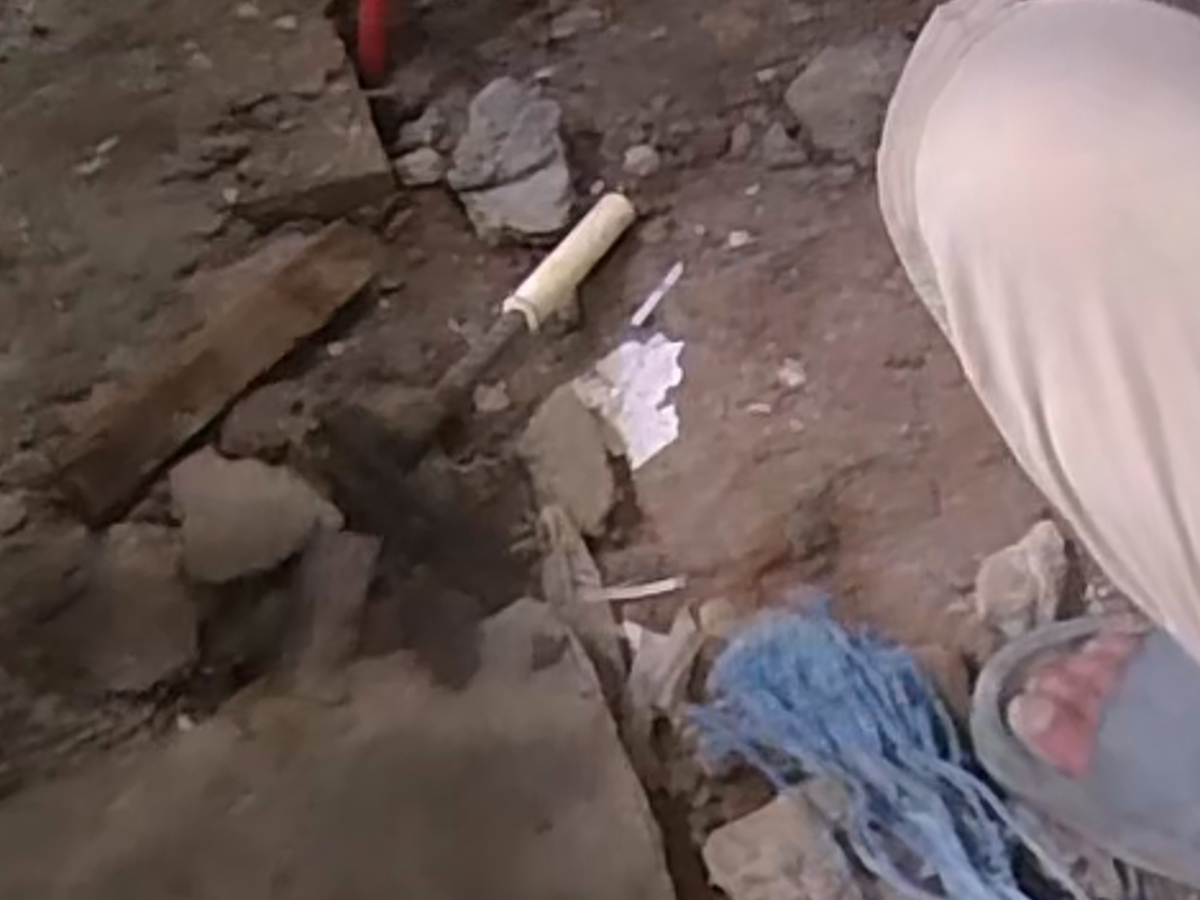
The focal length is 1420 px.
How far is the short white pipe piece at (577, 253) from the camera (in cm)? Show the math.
Edges: (631, 201), (524, 318)
Real size: about 10.3 cm
Size in the image = sqrt((631 - 524)^2 + (318 - 201)^2) = 159 px
Depth = focal length * real size / size in the image = 1420 * 10.3 / 159 = 92.0 cm
